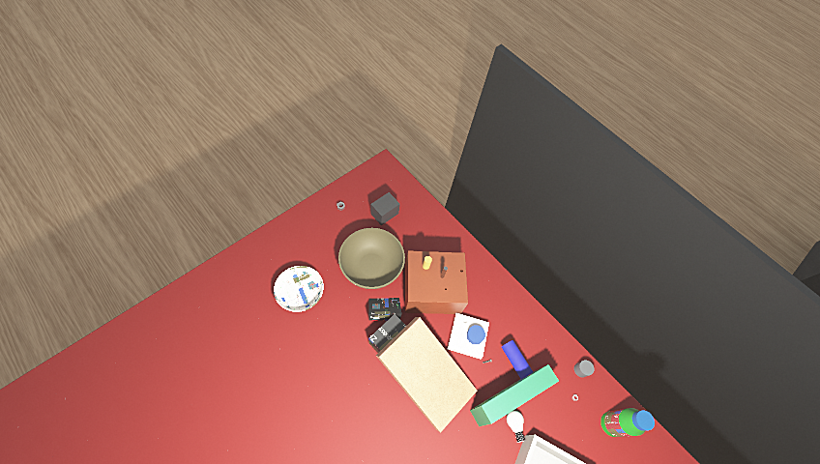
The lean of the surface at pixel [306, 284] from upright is 90°.
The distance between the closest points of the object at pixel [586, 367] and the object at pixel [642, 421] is 69 mm.
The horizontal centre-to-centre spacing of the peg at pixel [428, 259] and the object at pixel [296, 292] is 245 mm.
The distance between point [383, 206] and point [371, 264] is 125 mm.
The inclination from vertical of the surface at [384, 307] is 46°.
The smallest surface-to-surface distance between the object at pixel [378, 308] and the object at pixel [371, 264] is 24 mm.
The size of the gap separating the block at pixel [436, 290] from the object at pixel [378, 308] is 10 mm.
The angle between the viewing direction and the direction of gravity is 28°.
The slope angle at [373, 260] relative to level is 0°.
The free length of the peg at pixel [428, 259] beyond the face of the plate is 31 mm.
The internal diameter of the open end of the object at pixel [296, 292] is 90 mm.
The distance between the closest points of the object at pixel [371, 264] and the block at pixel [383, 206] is 31 mm.
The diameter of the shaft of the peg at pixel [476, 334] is 34 mm.
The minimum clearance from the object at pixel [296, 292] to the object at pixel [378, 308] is 92 mm.
